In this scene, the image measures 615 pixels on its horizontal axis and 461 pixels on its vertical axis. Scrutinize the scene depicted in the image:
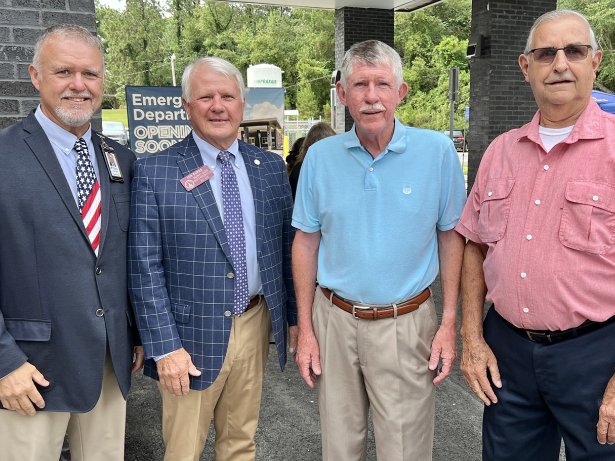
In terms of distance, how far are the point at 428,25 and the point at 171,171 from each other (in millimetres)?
36131

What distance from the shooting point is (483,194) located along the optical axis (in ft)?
7.05

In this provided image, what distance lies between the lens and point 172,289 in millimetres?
2249

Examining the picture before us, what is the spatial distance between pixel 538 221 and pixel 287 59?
38.0 m

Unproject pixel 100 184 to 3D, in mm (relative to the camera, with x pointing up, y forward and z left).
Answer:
(176, 2139, 799)

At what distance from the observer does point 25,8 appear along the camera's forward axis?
255cm

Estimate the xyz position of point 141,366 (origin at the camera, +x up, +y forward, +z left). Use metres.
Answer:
(-0.59, 2.38, 0.72)

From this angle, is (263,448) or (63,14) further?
(263,448)

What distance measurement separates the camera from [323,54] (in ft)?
121

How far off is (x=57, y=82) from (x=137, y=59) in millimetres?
49012

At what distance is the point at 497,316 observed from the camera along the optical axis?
85.5 inches

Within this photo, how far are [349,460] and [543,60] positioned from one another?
1.77 meters

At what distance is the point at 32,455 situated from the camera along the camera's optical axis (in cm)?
201

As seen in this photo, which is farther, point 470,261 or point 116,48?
point 116,48

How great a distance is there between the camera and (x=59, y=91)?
6.63 ft

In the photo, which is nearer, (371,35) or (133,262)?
(133,262)

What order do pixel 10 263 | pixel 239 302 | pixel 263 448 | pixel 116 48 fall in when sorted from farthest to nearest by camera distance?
1. pixel 116 48
2. pixel 263 448
3. pixel 239 302
4. pixel 10 263

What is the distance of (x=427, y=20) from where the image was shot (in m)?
34.9

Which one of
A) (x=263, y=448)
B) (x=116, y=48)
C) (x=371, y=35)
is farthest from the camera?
(x=116, y=48)

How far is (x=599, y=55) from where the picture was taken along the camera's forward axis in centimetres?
195

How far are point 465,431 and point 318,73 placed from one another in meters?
34.0

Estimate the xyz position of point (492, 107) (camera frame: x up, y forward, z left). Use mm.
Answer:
(1943, 8648, -2916)

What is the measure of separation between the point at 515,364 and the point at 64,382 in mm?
1673
